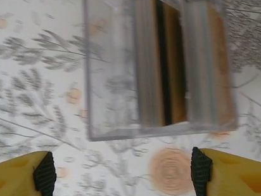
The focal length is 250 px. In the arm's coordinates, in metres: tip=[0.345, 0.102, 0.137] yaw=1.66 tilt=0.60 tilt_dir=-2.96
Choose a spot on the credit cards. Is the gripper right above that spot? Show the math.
Credit cards: at (202, 64)
Going straight down, the gripper lands at: (131, 131)
Offset right in the picture: about 0.049 m
Offset up in the picture: about 0.047 m
Picture right, in the arm's axes = (cos(yaw), sin(yaw)) = (cos(1.66), sin(1.66)) = (-0.089, 0.996)
Picture up, in the arm's axes = (-sin(yaw), cos(yaw)) = (-0.996, -0.089)
Move = offset right * picture right + offset up * picture up = 0.049 * (-0.089, 0.996) + 0.047 * (-0.996, -0.089) = (-0.051, 0.045) m
New position = tip + move = (0.345, 0.102) + (-0.051, 0.045) = (0.294, 0.147) m
Distance to move = sqrt((-0.051)^2 + 0.045^2) = 0.068 m
Lined up (within 0.02 m)? 0.068 >= 0.02, so no
